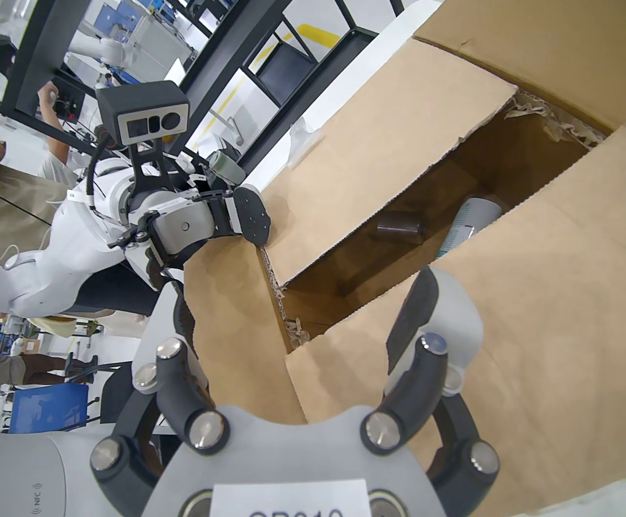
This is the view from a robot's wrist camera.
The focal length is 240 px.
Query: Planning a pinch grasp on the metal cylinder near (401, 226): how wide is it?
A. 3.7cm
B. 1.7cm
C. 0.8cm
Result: A. 3.7cm
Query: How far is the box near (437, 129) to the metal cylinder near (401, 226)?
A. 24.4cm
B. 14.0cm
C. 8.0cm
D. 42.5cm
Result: B. 14.0cm
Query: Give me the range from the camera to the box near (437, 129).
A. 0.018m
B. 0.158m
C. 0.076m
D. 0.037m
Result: B. 0.158m
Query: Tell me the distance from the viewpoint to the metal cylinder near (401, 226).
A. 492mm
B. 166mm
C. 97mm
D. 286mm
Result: D. 286mm
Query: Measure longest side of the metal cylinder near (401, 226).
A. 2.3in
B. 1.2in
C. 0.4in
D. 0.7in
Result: A. 2.3in
